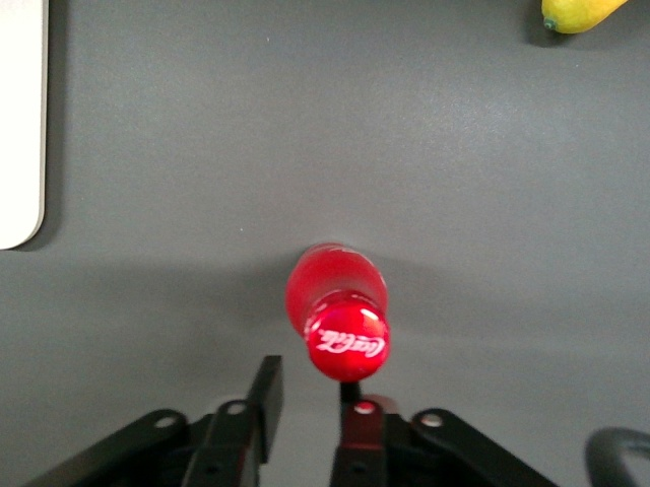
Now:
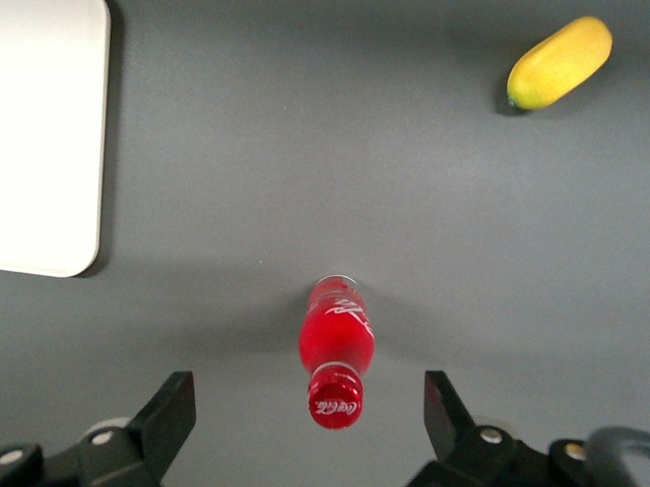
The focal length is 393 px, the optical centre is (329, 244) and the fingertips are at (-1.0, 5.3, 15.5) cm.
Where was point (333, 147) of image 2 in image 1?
[328, 87]
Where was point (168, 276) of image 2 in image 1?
[128, 248]
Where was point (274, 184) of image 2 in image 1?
[257, 134]
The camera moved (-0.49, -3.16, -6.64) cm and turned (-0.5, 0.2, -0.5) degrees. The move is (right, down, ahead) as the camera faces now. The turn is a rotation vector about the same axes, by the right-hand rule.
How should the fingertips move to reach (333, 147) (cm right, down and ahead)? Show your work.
Same point in image 1: (328, 87)
Lens distortion: small
Corrected for the turn = (328, 87) rotated by (0.5, -0.2, 0.5) degrees = (328, 83)
Parallax in y = 83 - 147 = -64 px
Pixels from centre = 83 - 244 = -161 px
Depth = (focal length × move down - pixels from centre × move ahead) / parallax = (393 × (-3.16) - (-161) × (-6.64)) / (-64) = (-1241.88 - 1069.04) / (-64) = -2310.92 / (-64) = 36.1 cm
Right of the camera = (x - centre x) × depth / focal length = (333 - 329) × 36.1 / 393 = 0.4 cm
Down from the camera = (y - centre y) × depth / focal length = (147 - 244) × 36.1 / 393 = -8.9 cm
Offset = (right, down, depth) - fingertips = (0.4, -8.9, 36.1) - (-1.0, 5.3, 15.5) = (1.4, -14.2, 20.6) cm
Between the fingers? no
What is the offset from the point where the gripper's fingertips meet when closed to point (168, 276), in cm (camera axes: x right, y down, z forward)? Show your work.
Same point in image 1: (128, 248)
Lens distortion: small
Corrected for the turn = (128, 248) rotated by (0.5, -0.2, 0.5) degrees = (126, 243)
Parallax in x = 126 - 168 = -42 px
Pixels from centre = 126 - 329 = -203 px
Depth = (focal length × move right - pixels from centre × move ahead) / parallax = (393 × (-0.49) - (-203) × (-6.64)) / (-42) = (-192.57 - 1347.92) / (-42) = -1540.49 / (-42) = 36.7 cm
Right of the camera ≈ -15.2 cm
Down from the camera ≈ 3.1 cm
Offset = (right, down, depth) - fingertips = (-15.2, 3.1, 36.7) - (-1.0, 5.3, 15.5) = (-14.2, -2.2, 21.2) cm
Between the fingers? no
